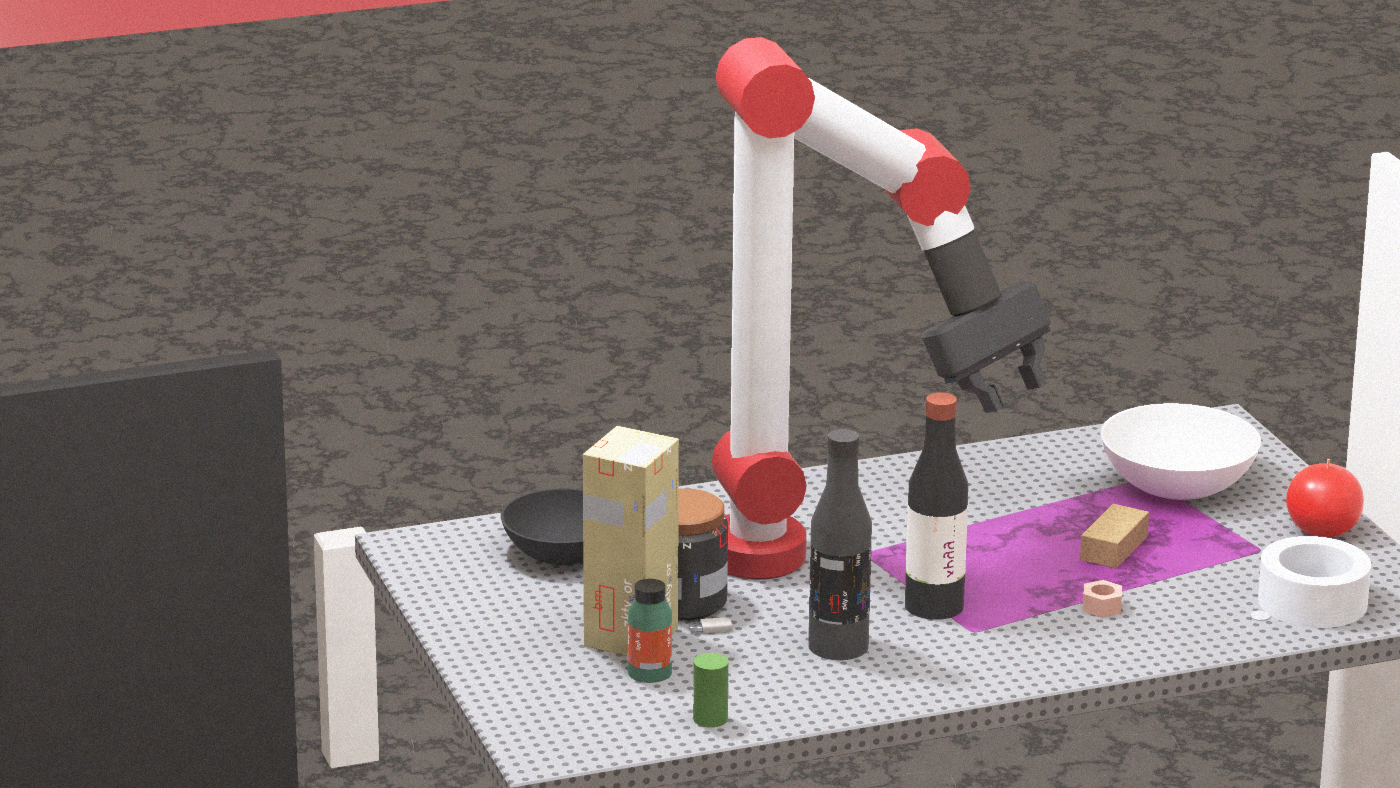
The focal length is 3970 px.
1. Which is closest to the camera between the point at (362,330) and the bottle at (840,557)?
The bottle at (840,557)
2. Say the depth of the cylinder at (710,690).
Approximately 378 cm
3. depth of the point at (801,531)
Approximately 410 cm
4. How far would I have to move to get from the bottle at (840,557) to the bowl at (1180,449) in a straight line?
Approximately 61 cm
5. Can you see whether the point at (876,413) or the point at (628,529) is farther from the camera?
The point at (876,413)
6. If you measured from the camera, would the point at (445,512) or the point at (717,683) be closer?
The point at (717,683)
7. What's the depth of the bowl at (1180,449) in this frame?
Approximately 433 cm
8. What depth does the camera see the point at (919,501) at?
Approximately 395 cm
